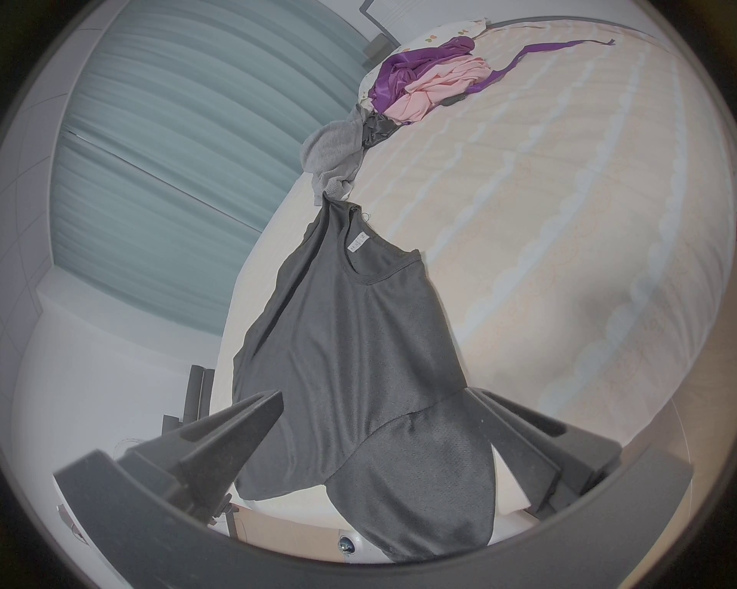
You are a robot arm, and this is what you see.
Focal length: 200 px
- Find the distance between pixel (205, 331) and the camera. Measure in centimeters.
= 210.6
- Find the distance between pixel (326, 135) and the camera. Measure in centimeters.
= 38.7
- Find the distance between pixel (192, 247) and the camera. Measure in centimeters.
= 141.3
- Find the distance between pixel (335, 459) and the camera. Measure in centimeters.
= 16.1
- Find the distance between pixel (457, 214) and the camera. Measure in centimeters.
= 17.9
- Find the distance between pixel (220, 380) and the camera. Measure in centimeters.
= 70.7
